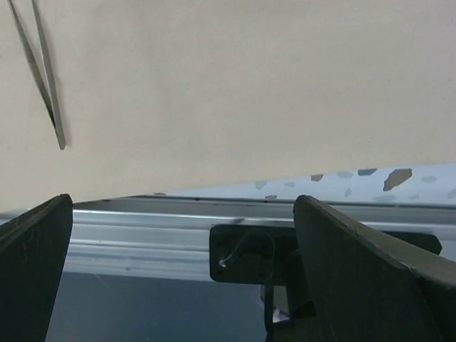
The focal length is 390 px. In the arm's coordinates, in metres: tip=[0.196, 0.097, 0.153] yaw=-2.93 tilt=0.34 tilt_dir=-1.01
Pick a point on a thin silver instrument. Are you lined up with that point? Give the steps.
Thin silver instrument: pixel (50, 95)
Where the gripper would land: (209, 71)
Error right in the picture ≈ -0.119 m
Error up in the picture ≈ -0.021 m
Picture right, in the arm's axes = (cos(yaw), sin(yaw)) = (cos(-2.93), sin(-2.93)) = (-0.978, -0.210)
Picture up, in the arm's axes = (-sin(yaw), cos(yaw)) = (0.210, -0.978)
Move = error right · picture right + error up · picture up = -0.119 · (-0.978, -0.210) + (-0.021) · (0.210, -0.978) = (0.112, 0.046) m
Goal = tip + move = (0.196, 0.097) + (0.112, 0.046) = (0.308, 0.143) m
Length of the move = √(0.112² + 0.046²) = 0.121 m
Lined up (within 0.02 m)? 0.121 ≥ 0.02, so no
